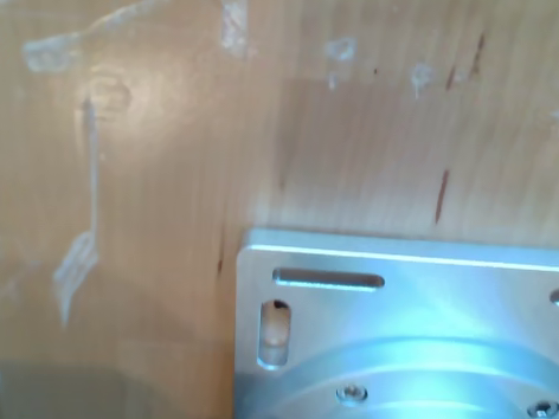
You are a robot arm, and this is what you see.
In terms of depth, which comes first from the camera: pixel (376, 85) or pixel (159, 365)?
Pixel (376, 85) is closer.
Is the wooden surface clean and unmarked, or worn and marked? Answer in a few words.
Worn and marked
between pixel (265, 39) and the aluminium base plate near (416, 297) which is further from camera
the aluminium base plate near (416, 297)
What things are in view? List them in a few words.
Silver metal plate with slots, screws, marked wooden surface
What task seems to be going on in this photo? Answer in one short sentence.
No clear task is under way; the camera is just viewing a metal plate on a wooden surface.
